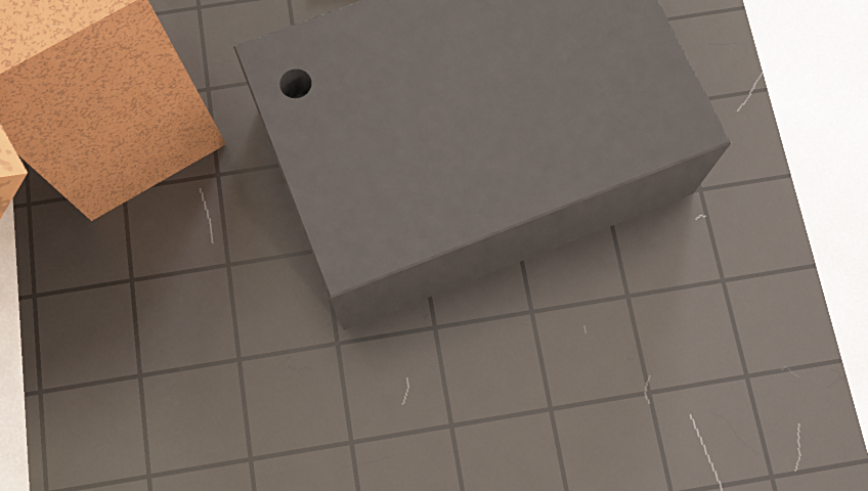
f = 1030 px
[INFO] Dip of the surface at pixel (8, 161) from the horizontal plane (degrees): 44
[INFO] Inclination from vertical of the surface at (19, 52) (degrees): 90
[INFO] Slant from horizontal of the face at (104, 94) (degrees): 90
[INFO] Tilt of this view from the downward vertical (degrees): 16
